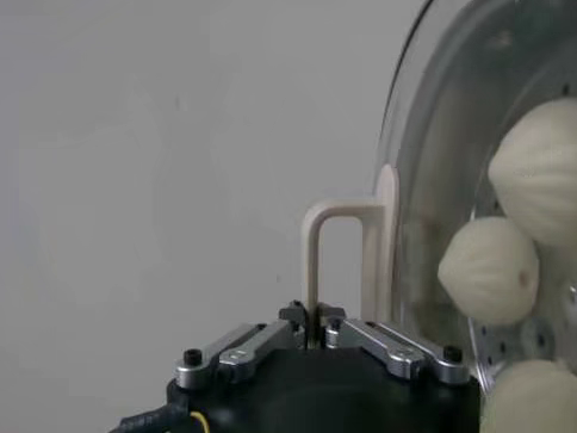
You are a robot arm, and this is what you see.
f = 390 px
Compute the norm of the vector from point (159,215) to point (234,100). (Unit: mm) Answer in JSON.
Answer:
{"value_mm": 181}
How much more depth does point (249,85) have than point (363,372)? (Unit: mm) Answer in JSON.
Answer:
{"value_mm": 353}
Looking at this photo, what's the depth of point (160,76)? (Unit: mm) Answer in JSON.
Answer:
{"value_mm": 512}
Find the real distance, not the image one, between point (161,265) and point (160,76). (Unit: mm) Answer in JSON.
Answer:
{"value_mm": 249}
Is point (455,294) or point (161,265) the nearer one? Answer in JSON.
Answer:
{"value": "point (455,294)"}
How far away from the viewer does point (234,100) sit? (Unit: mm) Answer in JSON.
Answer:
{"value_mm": 511}
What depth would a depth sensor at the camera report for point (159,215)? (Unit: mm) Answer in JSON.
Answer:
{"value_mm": 525}
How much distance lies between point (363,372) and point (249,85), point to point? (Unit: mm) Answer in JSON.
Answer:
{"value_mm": 430}
